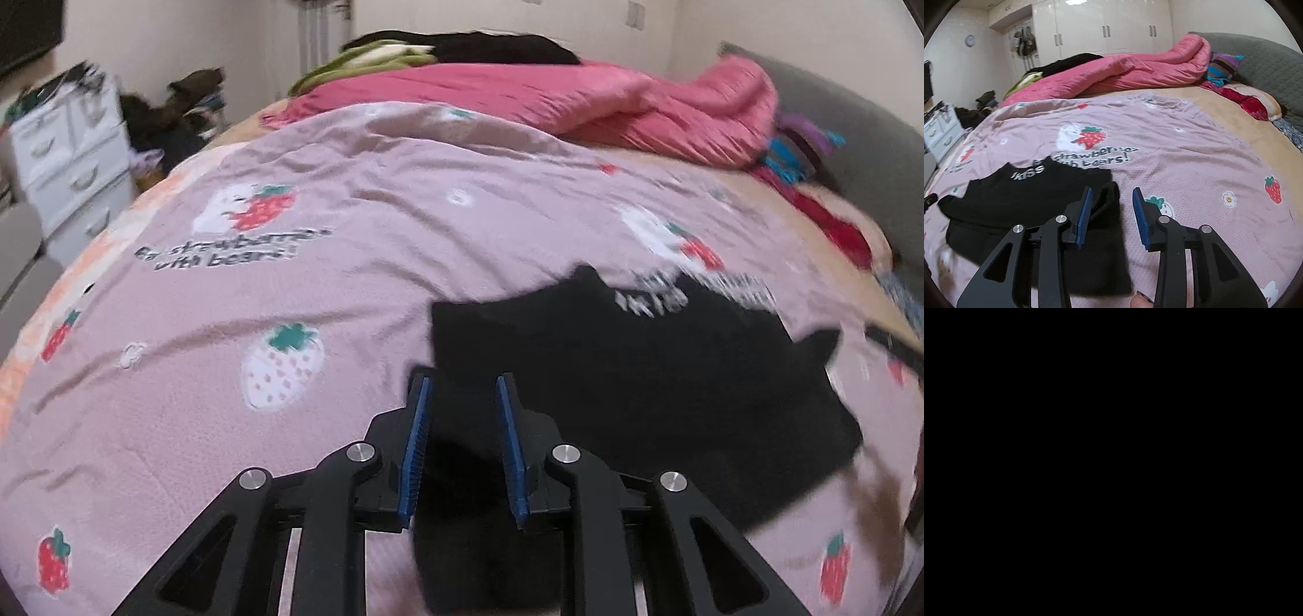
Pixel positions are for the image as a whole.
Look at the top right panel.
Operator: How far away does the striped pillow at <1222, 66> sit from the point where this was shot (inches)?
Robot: 27.1 inches
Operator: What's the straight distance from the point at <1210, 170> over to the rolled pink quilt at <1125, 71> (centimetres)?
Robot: 76.9 centimetres
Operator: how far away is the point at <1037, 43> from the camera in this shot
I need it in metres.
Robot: 1.672 metres
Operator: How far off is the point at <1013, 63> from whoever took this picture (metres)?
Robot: 2.155 metres
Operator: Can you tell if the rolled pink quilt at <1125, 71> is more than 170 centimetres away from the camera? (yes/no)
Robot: no
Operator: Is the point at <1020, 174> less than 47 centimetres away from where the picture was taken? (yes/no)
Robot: yes
